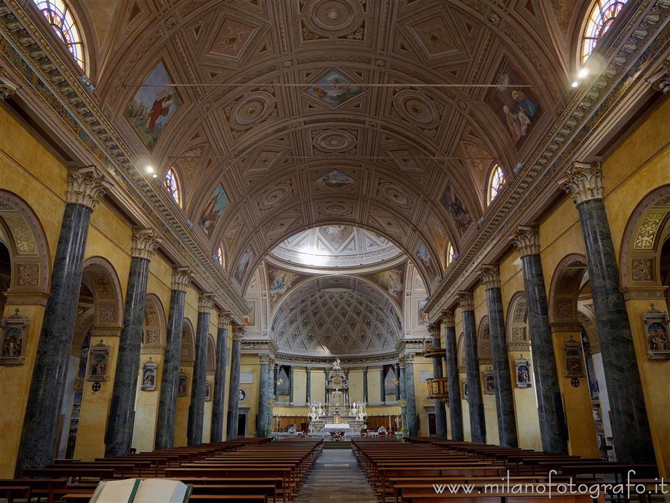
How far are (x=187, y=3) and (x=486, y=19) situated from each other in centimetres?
858

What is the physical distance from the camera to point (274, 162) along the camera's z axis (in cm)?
2322

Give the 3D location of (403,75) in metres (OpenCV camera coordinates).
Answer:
(2.47, -6.39, 17.34)

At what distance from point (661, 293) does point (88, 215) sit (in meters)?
13.2

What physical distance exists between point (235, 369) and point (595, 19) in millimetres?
24910

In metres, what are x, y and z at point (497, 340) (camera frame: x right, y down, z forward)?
(5.99, 3.27, 17.59)

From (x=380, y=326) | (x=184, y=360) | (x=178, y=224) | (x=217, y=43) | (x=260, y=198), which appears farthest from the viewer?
(x=380, y=326)

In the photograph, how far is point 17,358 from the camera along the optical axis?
9.95 m

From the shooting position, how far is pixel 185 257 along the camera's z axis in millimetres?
19438

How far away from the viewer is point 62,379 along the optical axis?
10.4 m

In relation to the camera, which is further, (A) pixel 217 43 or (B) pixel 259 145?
(B) pixel 259 145

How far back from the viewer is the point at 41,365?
10031 mm

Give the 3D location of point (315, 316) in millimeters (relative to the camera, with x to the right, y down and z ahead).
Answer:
(-1910, 6249, 46125)

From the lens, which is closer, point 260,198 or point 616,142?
point 616,142

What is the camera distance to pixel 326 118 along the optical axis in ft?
68.3

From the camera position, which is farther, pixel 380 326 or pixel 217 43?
pixel 380 326

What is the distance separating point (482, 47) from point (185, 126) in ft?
34.3

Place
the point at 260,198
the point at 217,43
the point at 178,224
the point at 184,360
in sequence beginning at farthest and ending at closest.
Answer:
the point at 260,198, the point at 184,360, the point at 178,224, the point at 217,43

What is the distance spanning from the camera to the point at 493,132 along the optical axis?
55.0 feet

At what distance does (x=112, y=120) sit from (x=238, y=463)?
31.7 ft

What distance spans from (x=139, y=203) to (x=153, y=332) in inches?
216

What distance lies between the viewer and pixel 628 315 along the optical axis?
33.7ft

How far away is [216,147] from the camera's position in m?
19.7
